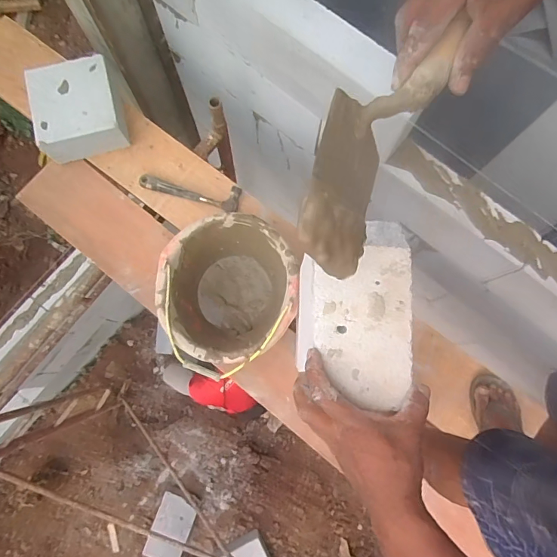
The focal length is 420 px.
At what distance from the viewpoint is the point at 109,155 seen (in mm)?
1128

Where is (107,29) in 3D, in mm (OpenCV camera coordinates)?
(-495, -720, 1221)

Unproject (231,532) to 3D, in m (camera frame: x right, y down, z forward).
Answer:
(-0.285, 1.537, 2.552)

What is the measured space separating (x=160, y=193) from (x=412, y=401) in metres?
0.895

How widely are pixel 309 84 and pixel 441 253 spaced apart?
0.612 meters

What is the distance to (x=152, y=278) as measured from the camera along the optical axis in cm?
106.2

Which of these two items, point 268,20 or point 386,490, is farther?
point 268,20

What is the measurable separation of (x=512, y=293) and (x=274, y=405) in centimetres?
72.5

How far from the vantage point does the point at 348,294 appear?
16.96 inches

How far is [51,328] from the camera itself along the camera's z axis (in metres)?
1.140

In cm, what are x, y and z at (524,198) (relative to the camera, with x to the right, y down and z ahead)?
(100.0, -32.3, 171.0)

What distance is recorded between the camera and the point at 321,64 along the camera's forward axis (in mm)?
968

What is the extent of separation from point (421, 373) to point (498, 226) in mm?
405

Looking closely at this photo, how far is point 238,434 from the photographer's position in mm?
2705

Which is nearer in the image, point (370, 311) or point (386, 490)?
point (386, 490)

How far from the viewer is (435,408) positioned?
3.357ft

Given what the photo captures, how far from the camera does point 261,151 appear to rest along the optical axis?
156.6 centimetres

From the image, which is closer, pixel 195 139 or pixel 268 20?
pixel 268 20

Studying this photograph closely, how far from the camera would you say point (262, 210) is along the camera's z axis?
1.132m

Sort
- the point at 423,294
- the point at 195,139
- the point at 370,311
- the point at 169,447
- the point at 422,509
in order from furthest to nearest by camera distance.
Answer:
the point at 169,447
the point at 195,139
the point at 423,294
the point at 370,311
the point at 422,509

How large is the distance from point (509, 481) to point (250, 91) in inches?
45.76

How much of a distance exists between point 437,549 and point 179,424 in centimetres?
257.3

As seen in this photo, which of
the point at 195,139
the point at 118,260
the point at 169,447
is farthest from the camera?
the point at 169,447
